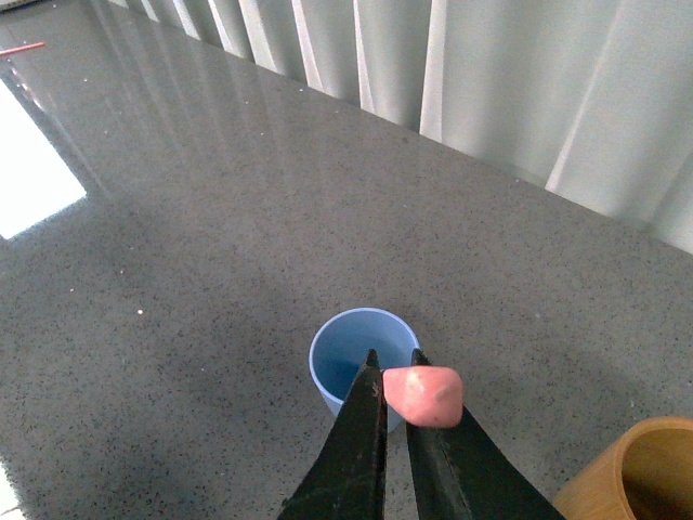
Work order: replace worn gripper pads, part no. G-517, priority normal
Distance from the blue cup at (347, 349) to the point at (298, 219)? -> 243 mm
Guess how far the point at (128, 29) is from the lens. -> 1035 mm
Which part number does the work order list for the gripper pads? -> G-517
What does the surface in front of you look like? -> It is a dark grey, speckled surface that reflects some bright light.
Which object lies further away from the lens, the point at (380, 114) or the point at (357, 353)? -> The point at (380, 114)
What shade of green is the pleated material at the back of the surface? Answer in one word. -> White
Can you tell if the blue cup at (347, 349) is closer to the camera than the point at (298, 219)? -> Yes
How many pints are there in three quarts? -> There are six pints in three quarts.
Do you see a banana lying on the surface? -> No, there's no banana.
